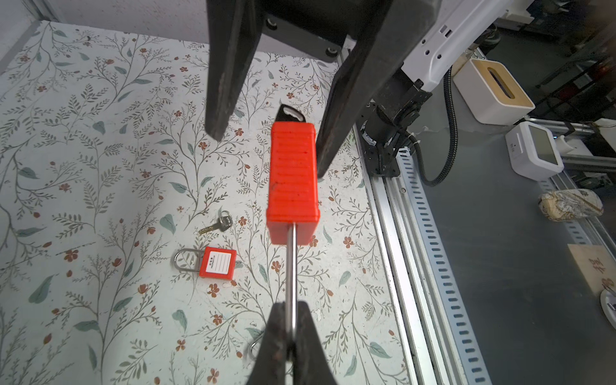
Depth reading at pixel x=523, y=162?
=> 0.514 metres.
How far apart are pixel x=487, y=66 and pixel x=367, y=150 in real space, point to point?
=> 0.490 metres.
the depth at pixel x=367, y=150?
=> 0.465 metres.
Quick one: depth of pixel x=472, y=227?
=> 0.435 metres.
